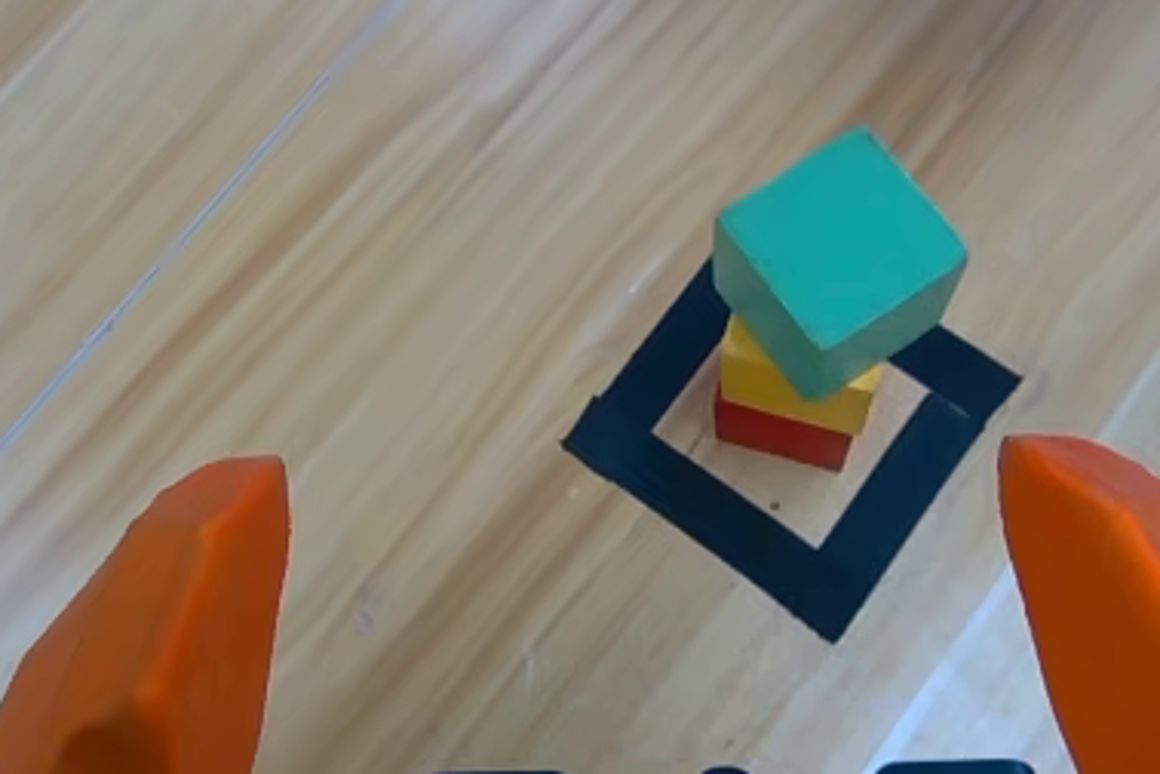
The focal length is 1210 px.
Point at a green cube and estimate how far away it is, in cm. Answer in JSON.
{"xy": [836, 259], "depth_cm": 26.2}
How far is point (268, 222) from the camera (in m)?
0.419
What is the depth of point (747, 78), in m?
0.413
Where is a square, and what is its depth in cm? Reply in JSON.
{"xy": [823, 582], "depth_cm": 36.0}
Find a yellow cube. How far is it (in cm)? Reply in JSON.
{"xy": [753, 382], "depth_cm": 32.3}
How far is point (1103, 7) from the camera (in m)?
0.405
